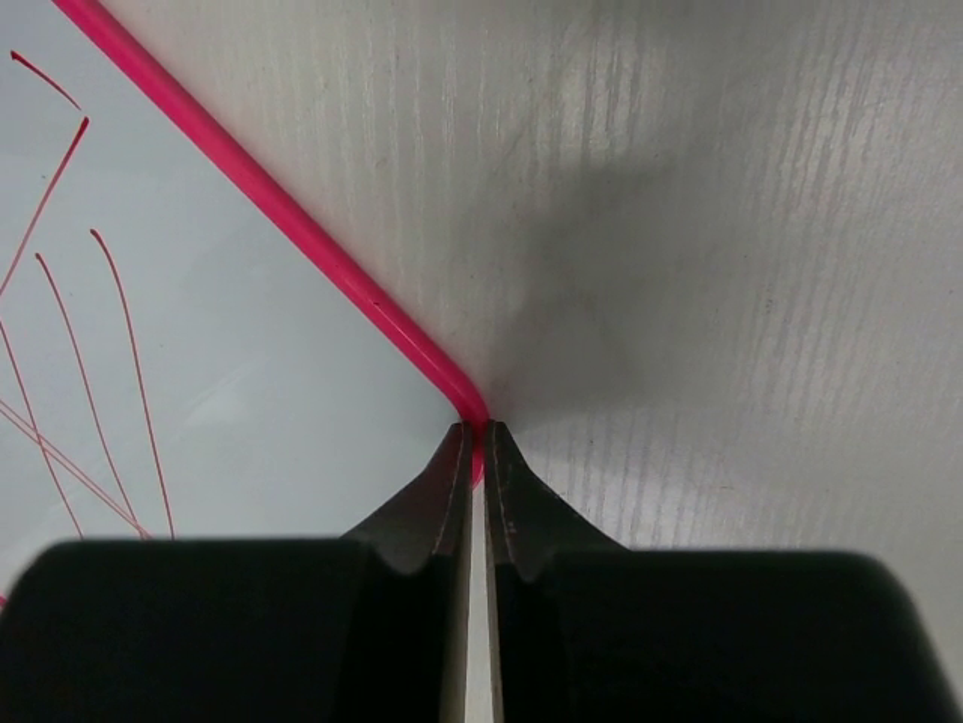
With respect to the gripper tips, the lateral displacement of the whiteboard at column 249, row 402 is 7 centimeters left.
